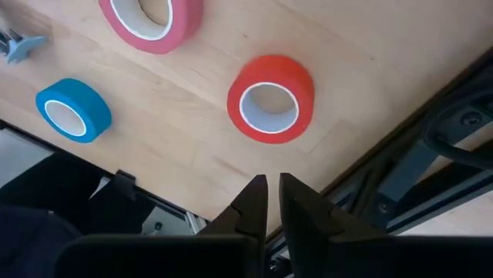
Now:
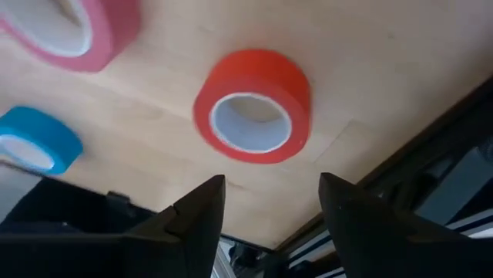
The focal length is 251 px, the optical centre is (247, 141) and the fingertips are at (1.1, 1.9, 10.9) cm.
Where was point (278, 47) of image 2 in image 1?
[297, 56]
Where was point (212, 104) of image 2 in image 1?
[245, 88]
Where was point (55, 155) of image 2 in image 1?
[89, 124]
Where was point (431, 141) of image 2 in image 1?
[395, 138]
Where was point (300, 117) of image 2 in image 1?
[306, 106]
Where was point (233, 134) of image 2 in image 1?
[252, 116]
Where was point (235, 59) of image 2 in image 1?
[265, 60]
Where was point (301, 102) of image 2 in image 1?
[309, 96]
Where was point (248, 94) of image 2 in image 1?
[273, 84]
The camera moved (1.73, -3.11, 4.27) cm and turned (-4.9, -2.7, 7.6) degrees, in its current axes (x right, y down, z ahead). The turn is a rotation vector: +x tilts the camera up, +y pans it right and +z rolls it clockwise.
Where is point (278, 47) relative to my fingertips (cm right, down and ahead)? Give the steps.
Same point in image 1: (297, 56)
Lens distortion: small
Corrected for the turn = (297, 56) rotated by (4.9, 2.7, -7.6) degrees = (298, 23)
Parallax in y = 23 - 47 = -24 px
Pixels from centre = 23 - 141 = -118 px
Depth = (focal length * move down - pixels from centre * move ahead) / parallax = (251 * (-3.11) - (-118) * 4.27) / (-24) = (-780.61 - (-503.86)) / (-24) = -276.75 / (-24) = 11.5 cm
Right of the camera = (x - centre x) * depth / focal length = (278 - 247) * 11.5 / 251 = 1.4 cm
Down from the camera = (y - centre y) * depth / focal length = (47 - 141) * 11.5 / 251 = -4.3 cm
Offset = (right, down, depth) - fingertips = (1.4, -4.3, 11.5) - (1.1, 1.9, 10.9) = (0.3, -6.2, 0.6) cm
Between the fingers? no
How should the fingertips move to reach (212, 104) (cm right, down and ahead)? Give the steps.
Same point in image 1: (245, 88)
Lens distortion: small
Corrected for the turn = (245, 88) rotated by (4.9, 2.7, -7.6) degrees = (248, 65)
Parallax in y = 65 - 104 = -39 px
Pixels from centre = 65 - 141 = -76 px
Depth = (focal length * move down - pixels from centre * move ahead) / parallax = (251 * (-3.11) - (-76) * 4.27) / (-39) = (-780.61 - (-324.52)) / (-39) = -456.09 / (-39) = 11.7 cm
Right of the camera = (x - centre x) * depth / focal length = (212 - 247) * 11.7 / 251 = -1.6 cm
Down from the camera = (y - centre y) * depth / focal length = (104 - 141) * 11.7 / 251 = -1.7 cm
Offset = (right, down, depth) - fingertips = (-1.6, -1.7, 11.7) - (1.1, 1.9, 10.9) = (-2.7, -3.6, 0.8) cm
Between the fingers? no
